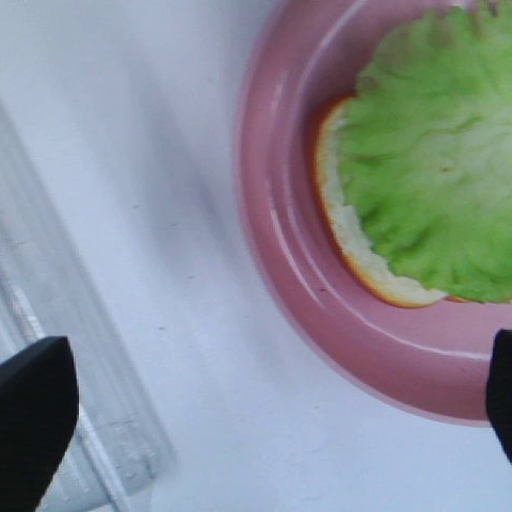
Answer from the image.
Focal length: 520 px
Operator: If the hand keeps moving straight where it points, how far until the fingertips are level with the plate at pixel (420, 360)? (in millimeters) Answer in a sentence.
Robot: The along-axis distance from the fingertips to the plate at pixel (420, 360) works out to 101 millimeters.
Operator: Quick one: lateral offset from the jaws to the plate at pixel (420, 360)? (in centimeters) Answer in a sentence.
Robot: The TCP must translate sideways to align with the plate at pixel (420, 360), by 6.4 centimeters to the right.
